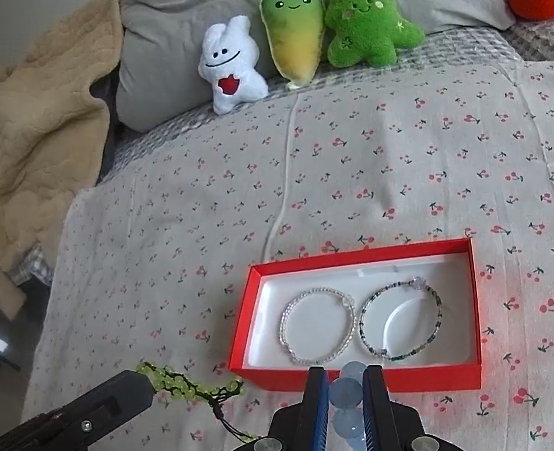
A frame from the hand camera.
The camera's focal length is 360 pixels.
### What is the distance between the camera and the surface at (232,326), in centimeters?
Around 33.2 cm

### the surface at (377,295) or the surface at (303,94) nearer to camera
The surface at (377,295)

### Given the surface at (156,145) and the surface at (476,356), return the one closer to the camera.
The surface at (476,356)

### How far is the surface at (152,278) located from the surface at (79,158), in centimeters?
Around 55.4 cm

### What distance separates the surface at (152,278) from the camera, in centimeters?
Around 44.5 cm

### Let me know whether the surface at (79,158) is farther from the camera than 200 cm.
No

### Tell me the distance between the surface at (303,94) and the surface at (476,356). (in centimeters)
Around 43.8 cm

